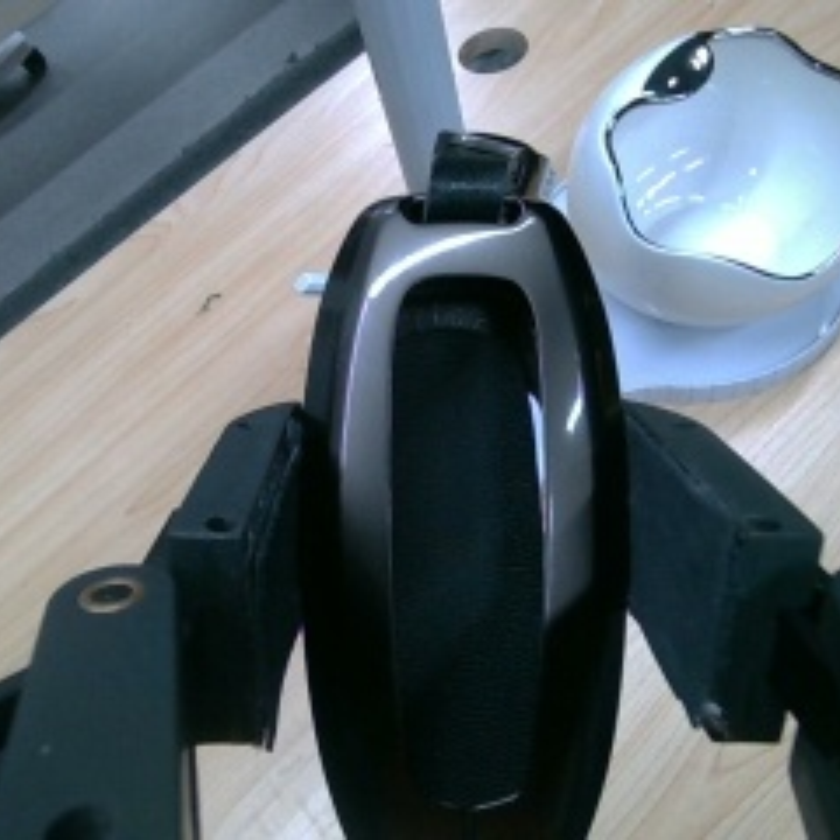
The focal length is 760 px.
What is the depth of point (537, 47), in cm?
52.6
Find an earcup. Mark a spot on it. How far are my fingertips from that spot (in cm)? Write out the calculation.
Where the fingertips would meet: pixel (446, 470), depth ≈ 11.4 cm
Earcup: pixel (463, 509), depth ≈ 9.5 cm
Forward = object depth - fingertip depth = 9.5 - 11.4 = -1.9 cm
Right of the fingertips ≈ 0.1 cm
Down from the fingertips ≈ 0.4 cm
Distance = sqrt(forward^2 + right^2 + down^2) = sqrt((-1.9)^2 + 0.1^2 + 0.4^2) = 1.9 cm
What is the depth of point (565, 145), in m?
0.476
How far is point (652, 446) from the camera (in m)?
0.091
